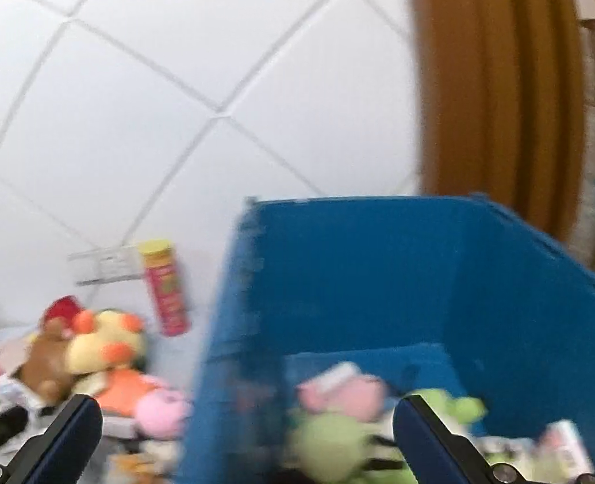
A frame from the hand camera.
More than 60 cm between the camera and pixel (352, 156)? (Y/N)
Y

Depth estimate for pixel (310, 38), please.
66.8 cm

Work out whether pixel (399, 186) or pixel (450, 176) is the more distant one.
pixel (399, 186)

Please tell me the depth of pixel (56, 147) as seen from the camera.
64.2 cm

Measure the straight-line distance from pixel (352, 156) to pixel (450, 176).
22.3 cm

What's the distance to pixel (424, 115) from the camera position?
71.8 cm

